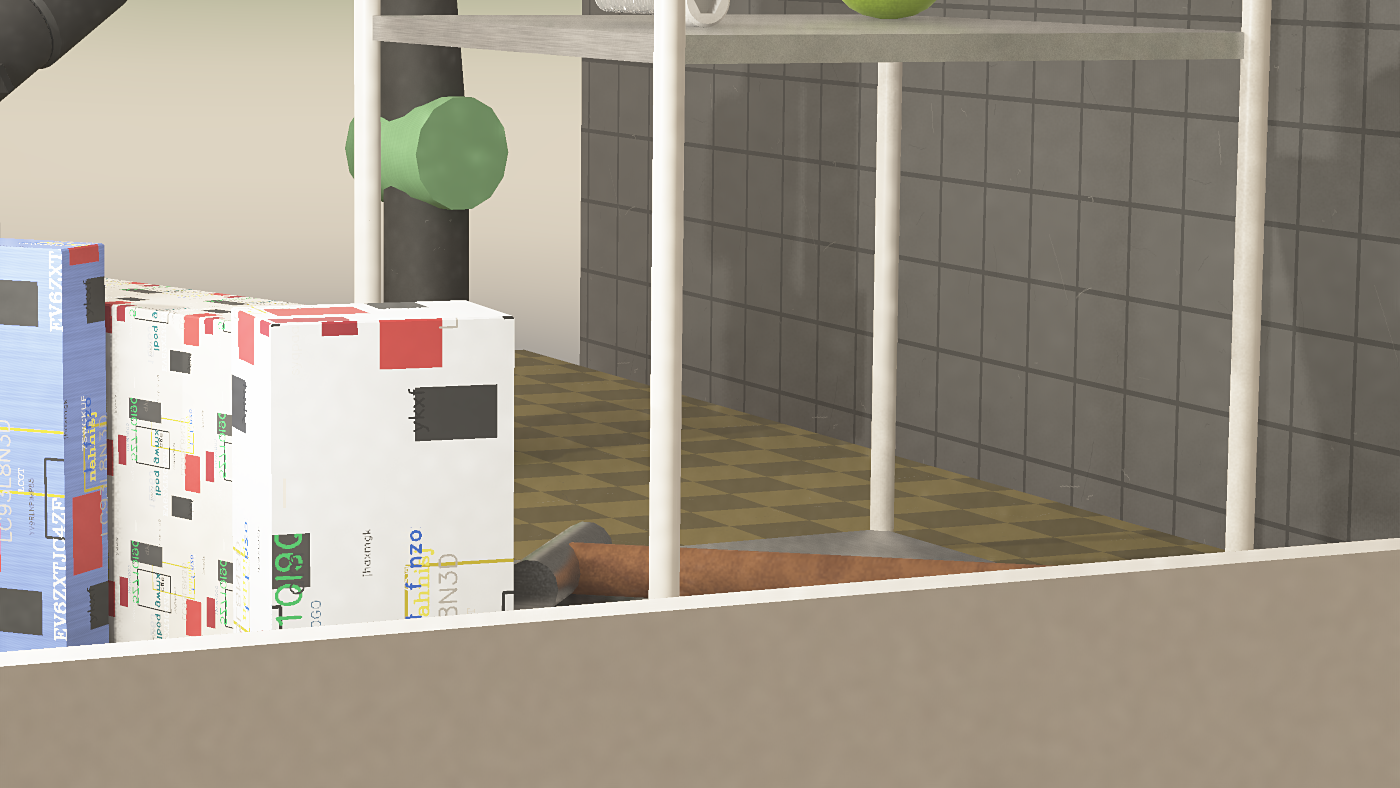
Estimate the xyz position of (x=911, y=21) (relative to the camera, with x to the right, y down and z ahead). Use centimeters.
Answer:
(10.3, -18.2, 168.4)

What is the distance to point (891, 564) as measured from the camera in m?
1.629

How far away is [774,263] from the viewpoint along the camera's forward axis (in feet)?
8.084

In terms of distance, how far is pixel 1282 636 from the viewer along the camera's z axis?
1.230 meters

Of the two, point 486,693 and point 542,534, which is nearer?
point 486,693

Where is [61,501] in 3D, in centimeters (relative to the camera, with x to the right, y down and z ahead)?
(-27.9, 4.7, 151.2)

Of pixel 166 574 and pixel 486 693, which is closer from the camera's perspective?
pixel 486 693

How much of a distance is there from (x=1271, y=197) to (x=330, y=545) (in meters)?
0.726

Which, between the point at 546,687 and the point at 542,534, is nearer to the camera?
the point at 546,687

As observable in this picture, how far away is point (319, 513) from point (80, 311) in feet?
0.640

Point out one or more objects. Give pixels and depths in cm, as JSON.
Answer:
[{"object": "box", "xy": [371, 462], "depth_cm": 139.0}]

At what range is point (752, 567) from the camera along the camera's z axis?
1639 mm

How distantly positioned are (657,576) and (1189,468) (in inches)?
25.21

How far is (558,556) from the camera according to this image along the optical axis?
5.370 ft

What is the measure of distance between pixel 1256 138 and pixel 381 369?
43.0 centimetres

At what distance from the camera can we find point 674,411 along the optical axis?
143.1 cm

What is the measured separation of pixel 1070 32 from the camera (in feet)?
4.994

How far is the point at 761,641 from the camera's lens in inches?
44.77
